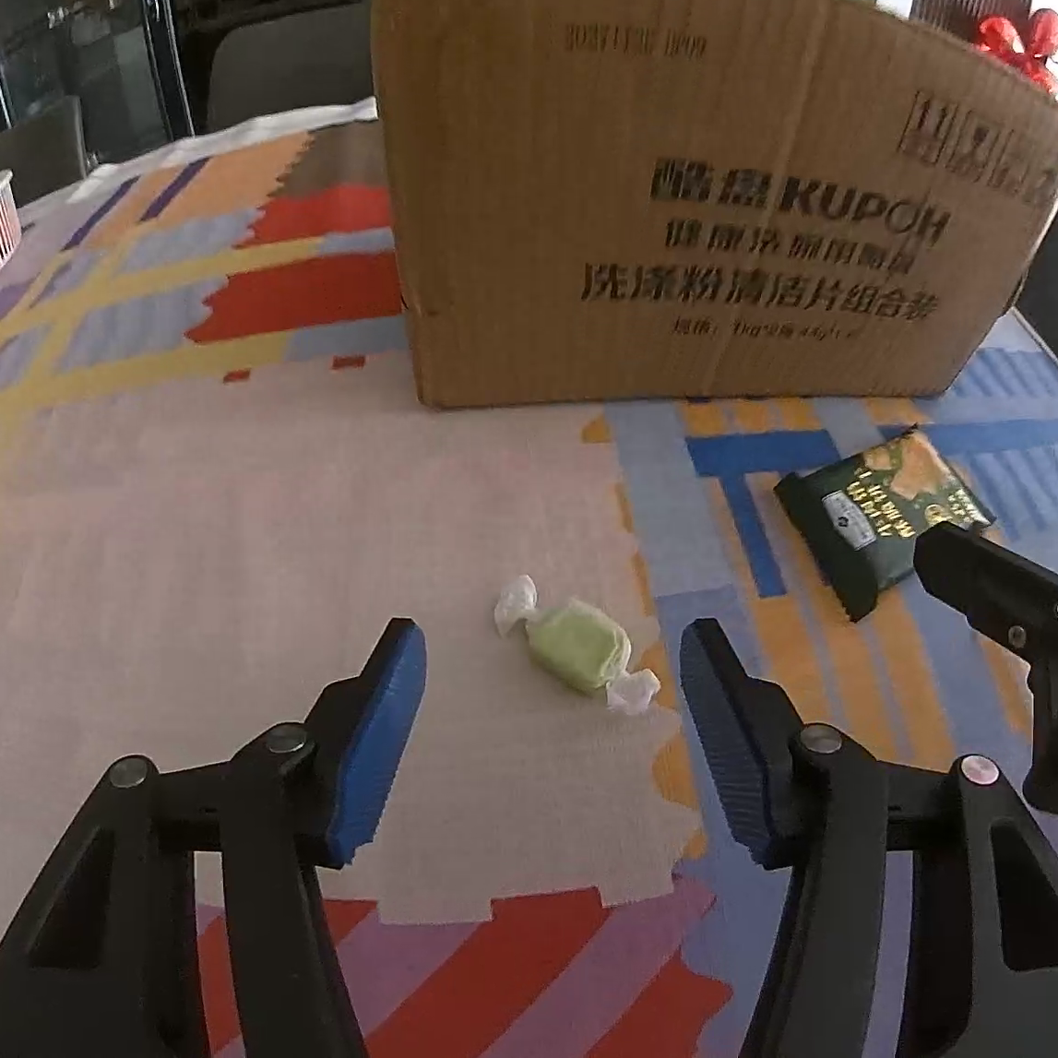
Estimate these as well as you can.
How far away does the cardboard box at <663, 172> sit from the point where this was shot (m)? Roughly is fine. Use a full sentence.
The cardboard box at <663, 172> sits 0.12 m from the camera.
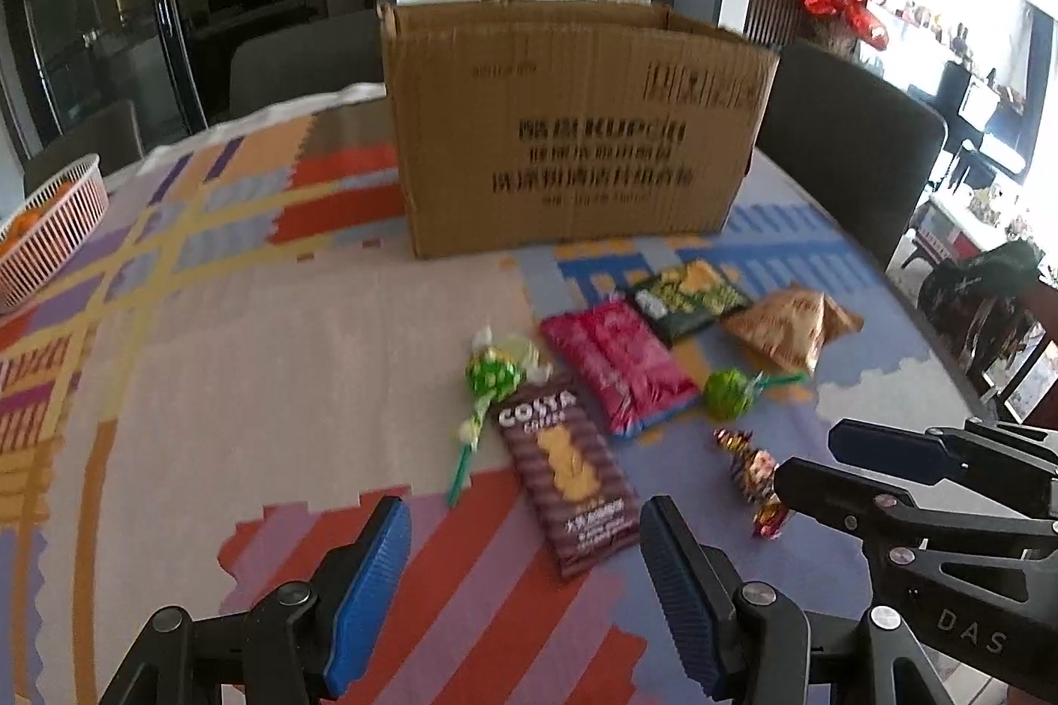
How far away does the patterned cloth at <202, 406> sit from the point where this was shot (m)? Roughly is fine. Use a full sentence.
The patterned cloth at <202, 406> sits 0.22 m from the camera.
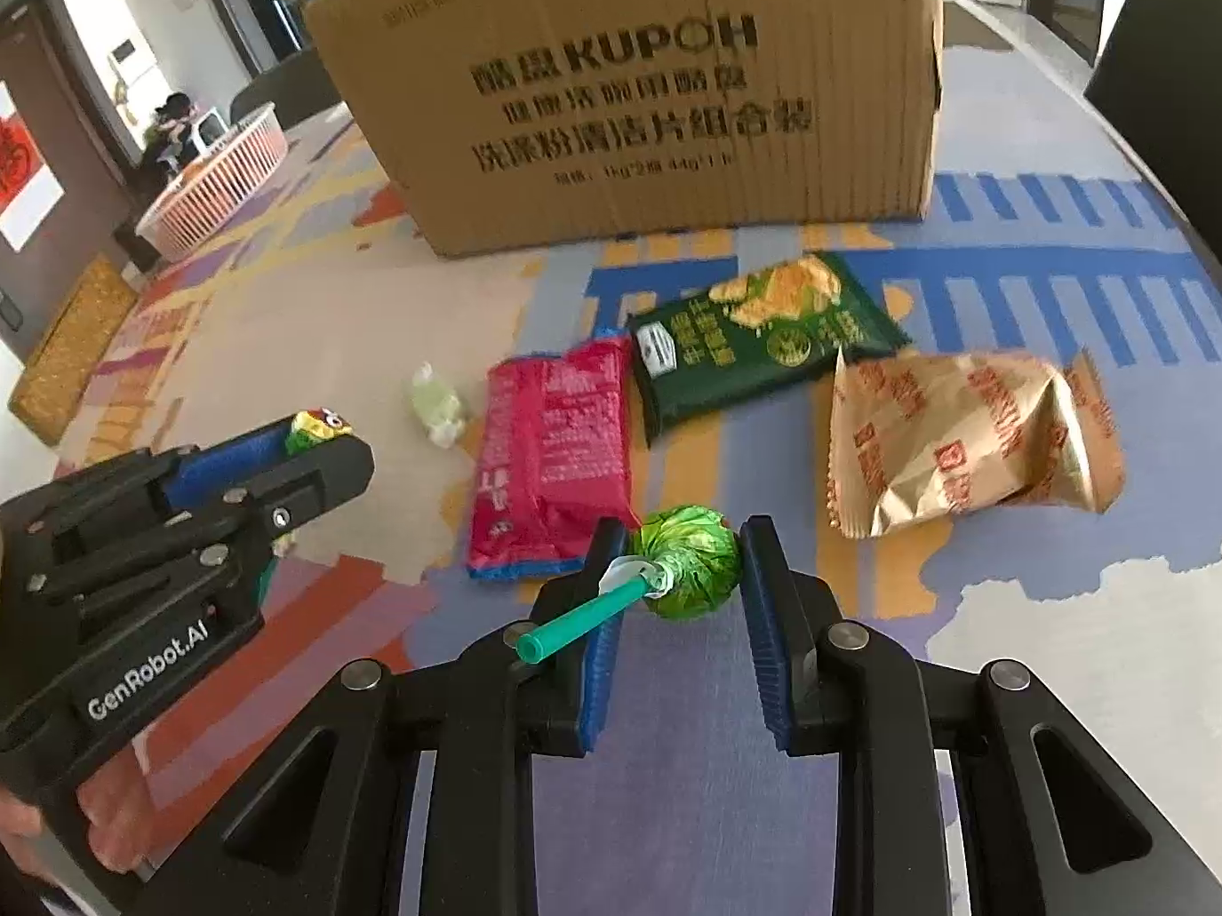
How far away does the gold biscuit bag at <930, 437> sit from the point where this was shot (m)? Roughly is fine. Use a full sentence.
The gold biscuit bag at <930, 437> sits 0.11 m from the camera.
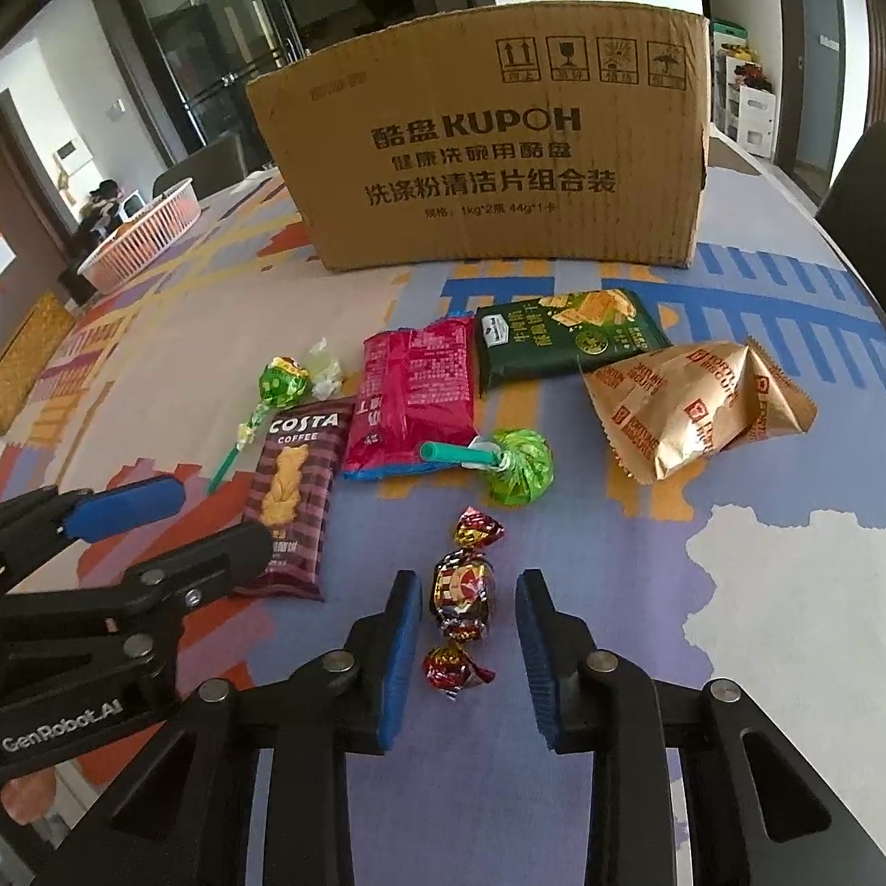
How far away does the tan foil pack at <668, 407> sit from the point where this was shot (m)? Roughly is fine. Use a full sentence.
The tan foil pack at <668, 407> sits 0.12 m from the camera.
